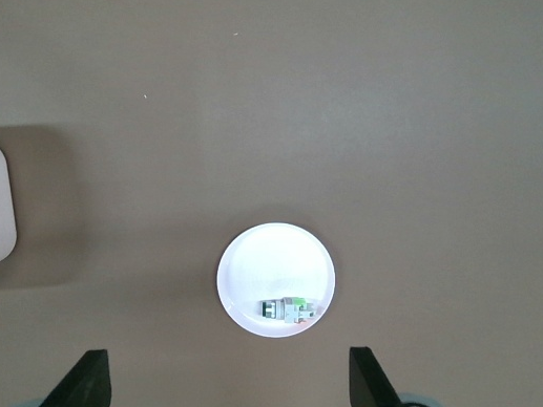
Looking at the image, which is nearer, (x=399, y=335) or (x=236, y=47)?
(x=236, y=47)

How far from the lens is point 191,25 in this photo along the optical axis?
1.995 feet

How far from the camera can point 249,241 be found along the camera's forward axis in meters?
0.64

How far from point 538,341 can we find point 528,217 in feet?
0.68

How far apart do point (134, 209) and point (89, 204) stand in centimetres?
7.2

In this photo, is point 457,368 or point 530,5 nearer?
point 530,5

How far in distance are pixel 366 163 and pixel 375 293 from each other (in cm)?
20.9

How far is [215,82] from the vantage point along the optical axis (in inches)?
24.32

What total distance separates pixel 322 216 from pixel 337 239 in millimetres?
44

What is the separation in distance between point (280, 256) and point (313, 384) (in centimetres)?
22.5

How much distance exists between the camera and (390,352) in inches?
26.33

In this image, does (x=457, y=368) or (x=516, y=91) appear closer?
(x=516, y=91)

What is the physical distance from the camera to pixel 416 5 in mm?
614

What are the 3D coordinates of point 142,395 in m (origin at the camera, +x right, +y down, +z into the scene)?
(-0.217, 0.323, 0.666)

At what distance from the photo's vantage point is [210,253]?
645 mm

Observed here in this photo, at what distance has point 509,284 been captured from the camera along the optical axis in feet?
2.17

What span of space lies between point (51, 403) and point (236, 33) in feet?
1.94

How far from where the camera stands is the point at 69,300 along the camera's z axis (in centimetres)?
64.6

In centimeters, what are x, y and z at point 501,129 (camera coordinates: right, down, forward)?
(35.4, -11.4, 63.6)

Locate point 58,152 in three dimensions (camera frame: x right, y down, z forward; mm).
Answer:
(-334, -80, 622)

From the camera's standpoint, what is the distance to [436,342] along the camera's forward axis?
0.67 metres
